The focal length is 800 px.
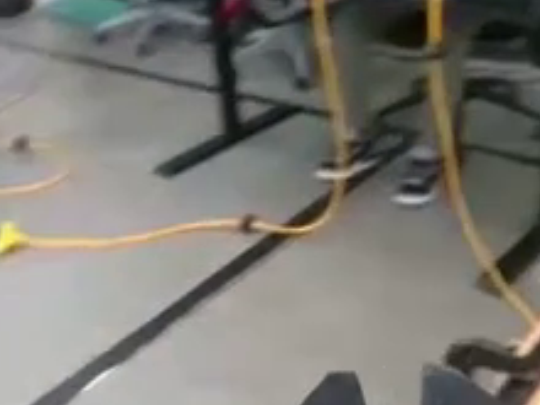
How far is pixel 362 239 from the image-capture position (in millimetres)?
2598

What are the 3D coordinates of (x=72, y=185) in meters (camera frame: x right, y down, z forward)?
(-0.770, -0.061, 3.168)

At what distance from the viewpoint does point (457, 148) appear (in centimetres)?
313.9

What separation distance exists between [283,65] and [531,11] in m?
2.27

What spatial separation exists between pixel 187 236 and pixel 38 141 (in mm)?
1211

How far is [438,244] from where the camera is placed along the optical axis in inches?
100.02

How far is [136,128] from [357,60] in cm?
107.3

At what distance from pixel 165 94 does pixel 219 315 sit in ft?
6.22

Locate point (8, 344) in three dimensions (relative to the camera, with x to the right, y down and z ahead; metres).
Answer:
(-0.748, 0.411, 2.286)

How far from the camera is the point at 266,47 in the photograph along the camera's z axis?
4155 mm

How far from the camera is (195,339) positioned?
221.6 cm

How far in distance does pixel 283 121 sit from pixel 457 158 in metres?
0.84

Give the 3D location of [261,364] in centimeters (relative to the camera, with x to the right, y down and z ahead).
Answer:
(-2.2, 43.4, 209.5)

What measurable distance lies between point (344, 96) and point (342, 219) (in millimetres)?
664

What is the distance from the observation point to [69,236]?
2809 mm

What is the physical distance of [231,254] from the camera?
260.0cm

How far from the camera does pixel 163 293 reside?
243.5cm

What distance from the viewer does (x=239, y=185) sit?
3.03 metres
